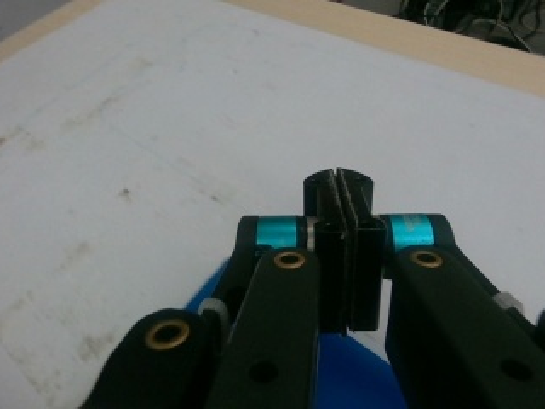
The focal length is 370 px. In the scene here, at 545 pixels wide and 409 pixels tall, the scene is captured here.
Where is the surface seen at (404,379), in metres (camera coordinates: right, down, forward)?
(0.026, 0.034, 0.071)

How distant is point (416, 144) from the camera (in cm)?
26.8

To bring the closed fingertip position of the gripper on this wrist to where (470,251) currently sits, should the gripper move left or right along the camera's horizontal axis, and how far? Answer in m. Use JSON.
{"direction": "right", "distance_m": 0.103}

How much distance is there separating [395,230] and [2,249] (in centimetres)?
30.5

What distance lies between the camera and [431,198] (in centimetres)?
24.0

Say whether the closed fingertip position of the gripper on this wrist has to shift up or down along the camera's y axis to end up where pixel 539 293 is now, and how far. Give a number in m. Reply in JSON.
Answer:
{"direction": "down", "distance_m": 0.043}

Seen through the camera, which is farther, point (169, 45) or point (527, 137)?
point (169, 45)

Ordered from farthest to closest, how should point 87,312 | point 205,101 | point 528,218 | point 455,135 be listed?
1. point 205,101
2. point 455,135
3. point 87,312
4. point 528,218

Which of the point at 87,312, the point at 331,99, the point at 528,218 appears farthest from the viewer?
the point at 331,99

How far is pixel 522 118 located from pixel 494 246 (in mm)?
115

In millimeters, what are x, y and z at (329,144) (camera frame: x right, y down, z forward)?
(45, -47, 285)

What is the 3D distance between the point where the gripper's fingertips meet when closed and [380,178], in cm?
15.9

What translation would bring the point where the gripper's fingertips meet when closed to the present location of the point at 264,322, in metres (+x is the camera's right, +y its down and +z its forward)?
(-0.018, 0.012, -0.054)

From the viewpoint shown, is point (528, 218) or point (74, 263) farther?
point (74, 263)

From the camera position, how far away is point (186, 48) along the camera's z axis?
40.2 centimetres

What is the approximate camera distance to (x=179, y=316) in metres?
0.063

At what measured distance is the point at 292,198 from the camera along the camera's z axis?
0.861ft

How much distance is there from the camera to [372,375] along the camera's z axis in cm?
18.3

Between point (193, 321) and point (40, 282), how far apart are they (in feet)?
0.828

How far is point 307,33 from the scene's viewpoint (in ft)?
1.238

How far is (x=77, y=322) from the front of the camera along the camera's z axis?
0.789 ft

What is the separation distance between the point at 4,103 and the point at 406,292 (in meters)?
0.472

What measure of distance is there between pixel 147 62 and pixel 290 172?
230 millimetres

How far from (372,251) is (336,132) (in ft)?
0.698

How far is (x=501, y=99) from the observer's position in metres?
0.276

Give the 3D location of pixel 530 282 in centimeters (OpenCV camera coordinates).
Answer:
(14.5, 4.4, 19.7)

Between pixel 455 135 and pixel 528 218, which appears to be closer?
pixel 528 218
